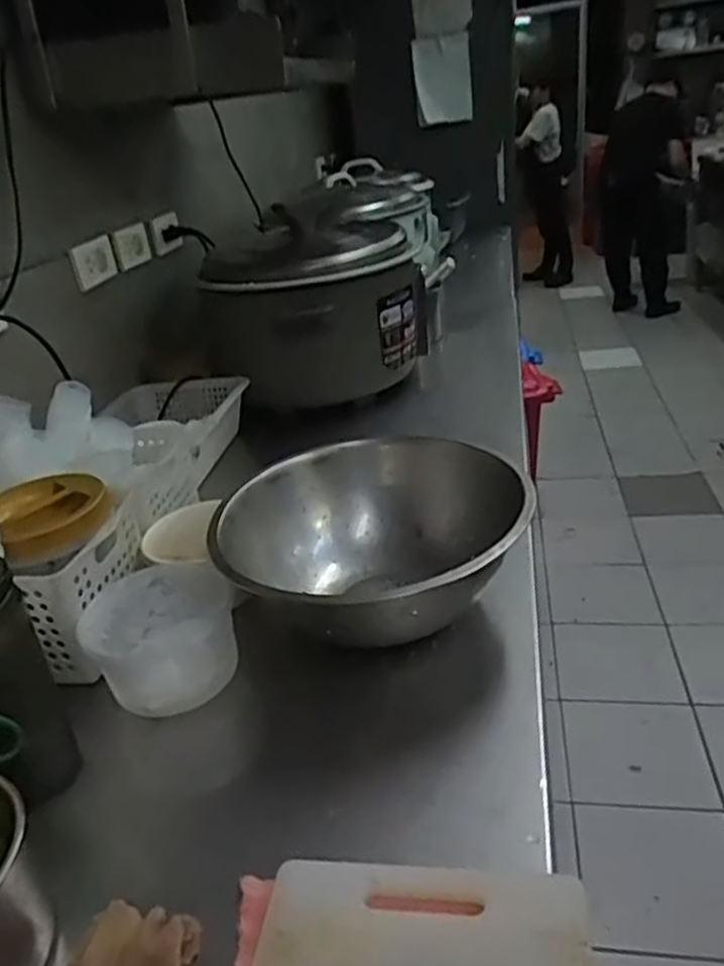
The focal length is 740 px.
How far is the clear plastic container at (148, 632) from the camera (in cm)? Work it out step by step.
Edges: (77, 638), (236, 638)
True size ≈ 16.1 cm
Size in pixels = 236 − 77 = 159 px
Distance from the camera = focal length × true size ÷ size in pixels = 740 × 16.1 ÷ 159 = 74.9 cm
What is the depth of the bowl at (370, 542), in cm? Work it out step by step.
Edges: (209, 526), (528, 526)
True size ≈ 33.8 cm
Size in pixels = 528 − 209 = 319 px
Distance from the camera = focal length × true size ÷ size in pixels = 740 × 33.8 ÷ 319 = 78.4 cm
